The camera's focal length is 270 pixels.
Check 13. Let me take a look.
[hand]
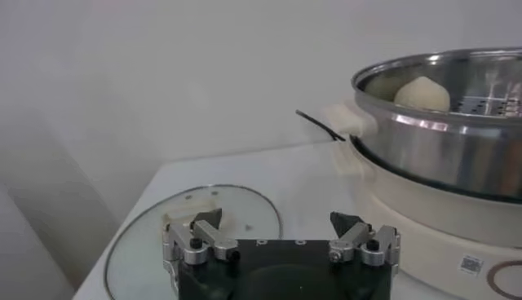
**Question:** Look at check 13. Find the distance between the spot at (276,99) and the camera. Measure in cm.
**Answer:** 59.7

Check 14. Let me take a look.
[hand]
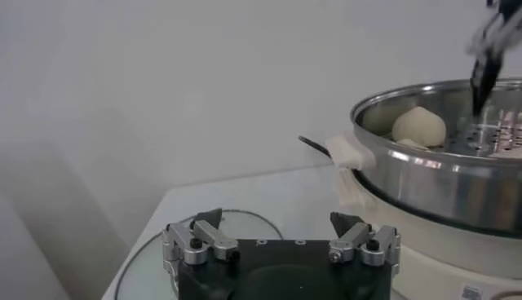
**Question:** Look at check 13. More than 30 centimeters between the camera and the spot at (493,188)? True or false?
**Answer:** False.

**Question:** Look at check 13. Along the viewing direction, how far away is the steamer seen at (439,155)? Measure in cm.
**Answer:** 22.9

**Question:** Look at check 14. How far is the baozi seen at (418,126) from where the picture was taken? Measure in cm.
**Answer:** 39.4

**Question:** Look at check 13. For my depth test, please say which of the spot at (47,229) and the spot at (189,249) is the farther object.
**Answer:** spot at (47,229)

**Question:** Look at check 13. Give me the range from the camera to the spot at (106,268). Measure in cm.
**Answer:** 40.9

